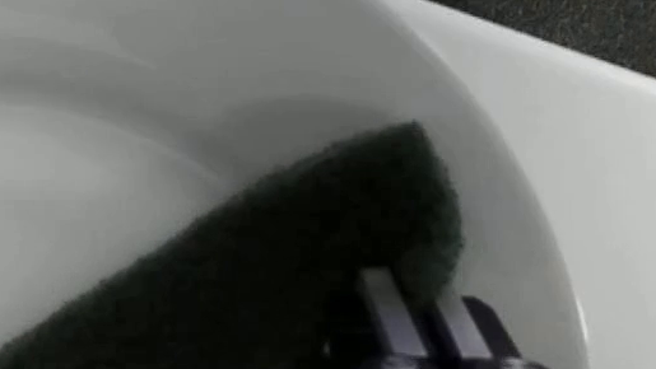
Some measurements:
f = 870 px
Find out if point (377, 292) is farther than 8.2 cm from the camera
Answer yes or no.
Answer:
yes
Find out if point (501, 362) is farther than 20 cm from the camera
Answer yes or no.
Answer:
no
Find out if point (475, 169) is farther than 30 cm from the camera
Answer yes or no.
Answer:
no
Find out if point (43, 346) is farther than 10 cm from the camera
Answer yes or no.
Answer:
yes
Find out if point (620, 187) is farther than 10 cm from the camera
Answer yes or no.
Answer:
yes
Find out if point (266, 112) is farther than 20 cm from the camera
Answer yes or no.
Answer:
no
